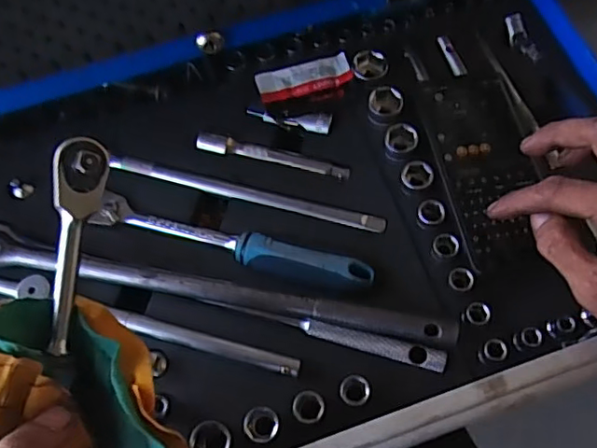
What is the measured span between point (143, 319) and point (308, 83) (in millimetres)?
232

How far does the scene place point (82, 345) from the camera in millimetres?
303

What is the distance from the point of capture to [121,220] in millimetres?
435

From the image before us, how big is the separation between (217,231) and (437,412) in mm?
203

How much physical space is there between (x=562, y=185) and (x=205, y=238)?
9.72 inches

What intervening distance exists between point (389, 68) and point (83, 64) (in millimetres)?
241

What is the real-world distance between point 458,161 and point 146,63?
0.246 meters

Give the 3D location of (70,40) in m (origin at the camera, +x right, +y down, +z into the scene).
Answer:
(-0.164, -0.132, 0.415)

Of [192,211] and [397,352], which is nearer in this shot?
[397,352]

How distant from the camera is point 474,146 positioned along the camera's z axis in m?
0.438

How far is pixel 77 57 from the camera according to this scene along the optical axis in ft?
1.355

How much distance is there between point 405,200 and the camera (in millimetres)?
433

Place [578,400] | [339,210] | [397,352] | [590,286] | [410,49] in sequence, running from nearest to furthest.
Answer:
[590,286], [397,352], [339,210], [410,49], [578,400]

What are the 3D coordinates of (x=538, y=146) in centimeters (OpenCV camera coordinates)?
(16.0, -5.2, 37.6)

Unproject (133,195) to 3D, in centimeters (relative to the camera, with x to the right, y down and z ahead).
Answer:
(-12.7, -2.2, 44.5)

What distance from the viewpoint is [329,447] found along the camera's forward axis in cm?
33.6

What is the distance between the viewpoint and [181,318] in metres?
0.411

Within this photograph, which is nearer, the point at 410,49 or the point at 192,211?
the point at 192,211

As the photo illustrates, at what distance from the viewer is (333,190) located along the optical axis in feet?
1.465

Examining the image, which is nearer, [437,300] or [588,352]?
[588,352]

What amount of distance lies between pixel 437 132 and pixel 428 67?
0.076 m

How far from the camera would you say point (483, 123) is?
448 millimetres

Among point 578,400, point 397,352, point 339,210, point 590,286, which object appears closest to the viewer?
point 590,286
